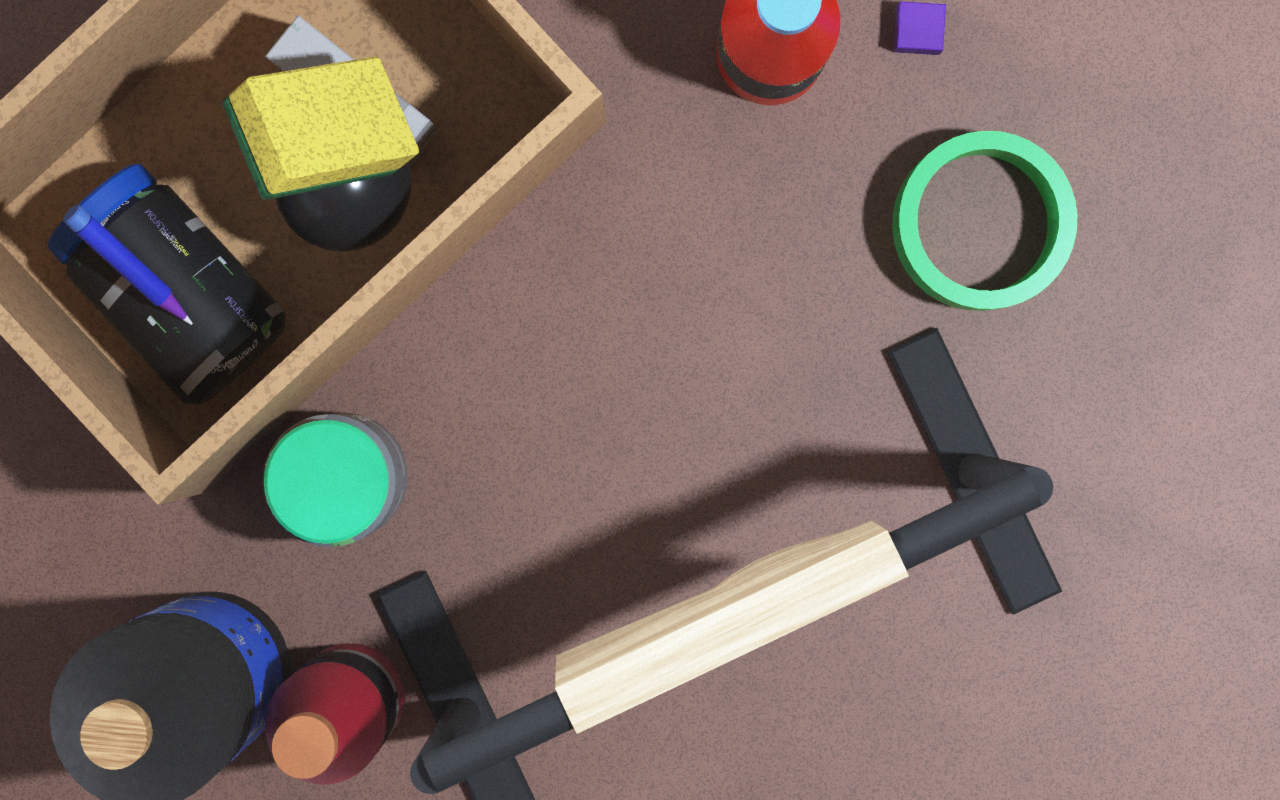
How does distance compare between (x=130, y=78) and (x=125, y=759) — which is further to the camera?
(x=130, y=78)

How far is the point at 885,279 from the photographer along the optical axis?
1.700 m

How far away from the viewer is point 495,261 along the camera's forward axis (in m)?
1.701

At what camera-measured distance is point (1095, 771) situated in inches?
67.00

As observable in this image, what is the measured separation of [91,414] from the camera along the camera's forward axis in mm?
1532

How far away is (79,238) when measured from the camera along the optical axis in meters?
1.632

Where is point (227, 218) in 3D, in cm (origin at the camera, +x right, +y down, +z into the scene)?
(-22.7, -10.0, 169.8)

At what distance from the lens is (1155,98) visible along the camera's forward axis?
1.699m

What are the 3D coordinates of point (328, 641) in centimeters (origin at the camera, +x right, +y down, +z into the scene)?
(-17.2, 13.3, 170.2)

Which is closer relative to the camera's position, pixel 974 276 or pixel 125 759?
pixel 125 759

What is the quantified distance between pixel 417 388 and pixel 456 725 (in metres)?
0.222

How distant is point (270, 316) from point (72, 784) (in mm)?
288

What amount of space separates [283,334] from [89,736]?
1.192ft

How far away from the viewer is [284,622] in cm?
170.2

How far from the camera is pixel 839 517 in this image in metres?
1.701

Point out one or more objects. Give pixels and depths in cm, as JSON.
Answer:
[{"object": "jar", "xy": [334, 478], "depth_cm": 159.3}]

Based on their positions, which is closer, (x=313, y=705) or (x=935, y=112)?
(x=313, y=705)

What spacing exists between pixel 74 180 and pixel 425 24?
21.1cm
